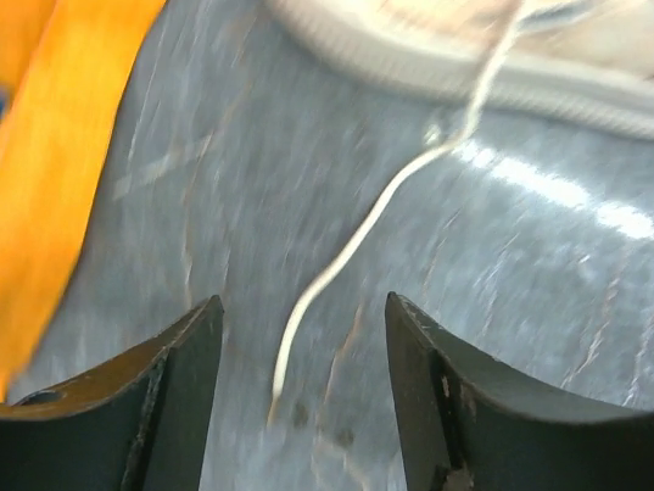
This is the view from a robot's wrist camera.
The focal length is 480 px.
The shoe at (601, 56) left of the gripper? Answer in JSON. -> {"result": false}
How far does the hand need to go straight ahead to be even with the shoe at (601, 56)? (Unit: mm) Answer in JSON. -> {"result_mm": 104}
